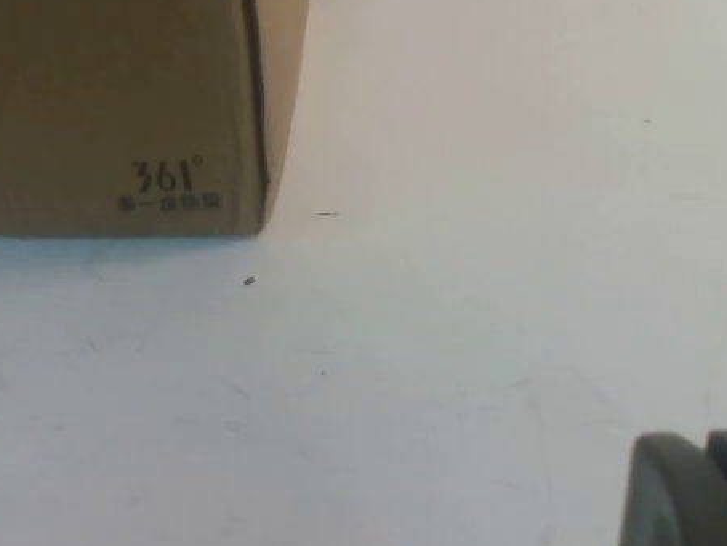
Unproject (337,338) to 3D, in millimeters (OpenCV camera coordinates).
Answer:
(-9, 21, 310)

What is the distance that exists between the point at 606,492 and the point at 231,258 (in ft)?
0.50

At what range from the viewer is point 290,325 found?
12.41 inches

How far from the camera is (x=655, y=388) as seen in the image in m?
0.29

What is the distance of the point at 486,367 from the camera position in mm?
299

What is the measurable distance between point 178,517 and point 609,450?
12.1cm

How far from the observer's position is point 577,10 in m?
0.48

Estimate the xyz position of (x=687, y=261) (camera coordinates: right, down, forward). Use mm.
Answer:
(110, -4, 336)

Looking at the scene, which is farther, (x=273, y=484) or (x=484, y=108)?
(x=484, y=108)

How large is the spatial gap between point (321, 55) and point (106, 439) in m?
0.24

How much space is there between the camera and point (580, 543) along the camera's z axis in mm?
249

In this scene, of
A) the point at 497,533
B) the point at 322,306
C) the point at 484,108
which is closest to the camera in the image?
the point at 497,533

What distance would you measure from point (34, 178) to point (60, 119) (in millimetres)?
29

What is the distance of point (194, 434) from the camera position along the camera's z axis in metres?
0.28

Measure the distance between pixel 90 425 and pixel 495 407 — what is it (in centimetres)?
12.1

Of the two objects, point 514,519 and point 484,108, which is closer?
point 514,519

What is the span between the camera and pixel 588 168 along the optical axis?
1.246 ft

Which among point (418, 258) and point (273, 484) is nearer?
point (273, 484)

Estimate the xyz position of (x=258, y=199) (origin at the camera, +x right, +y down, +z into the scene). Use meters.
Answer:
(-0.036, -0.025, 0.333)

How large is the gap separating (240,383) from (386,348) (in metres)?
0.05

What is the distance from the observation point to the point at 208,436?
0.28 metres

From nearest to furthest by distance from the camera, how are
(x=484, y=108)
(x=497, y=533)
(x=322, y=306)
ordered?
1. (x=497, y=533)
2. (x=322, y=306)
3. (x=484, y=108)

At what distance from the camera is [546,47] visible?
0.45 meters
